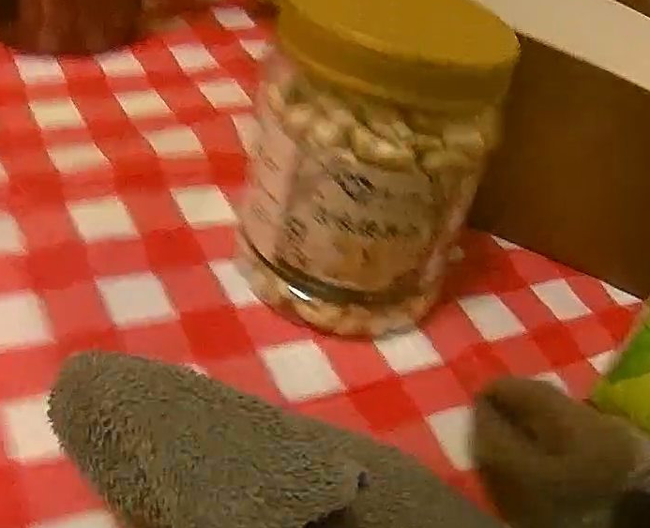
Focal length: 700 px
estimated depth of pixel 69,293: 0.291 metres
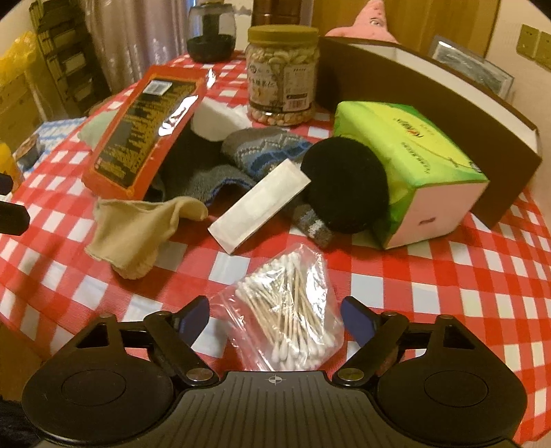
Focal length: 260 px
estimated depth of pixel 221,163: 0.246 metres
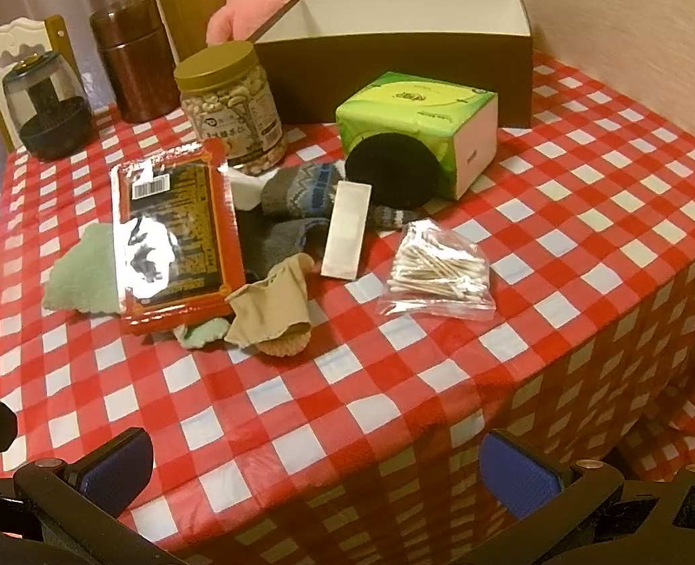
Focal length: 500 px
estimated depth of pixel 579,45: 0.631 metres
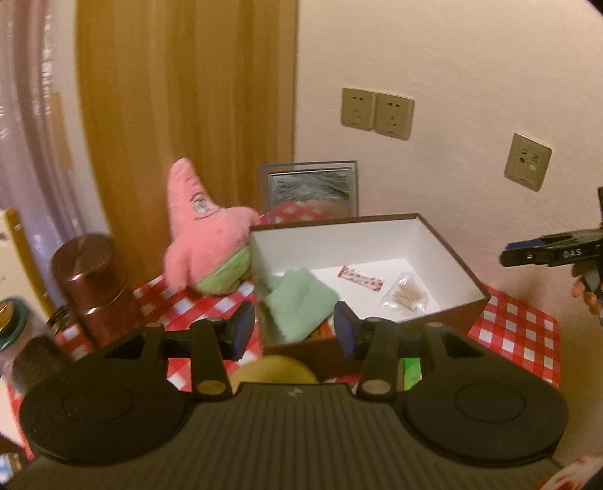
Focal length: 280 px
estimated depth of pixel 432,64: 0.418 metres
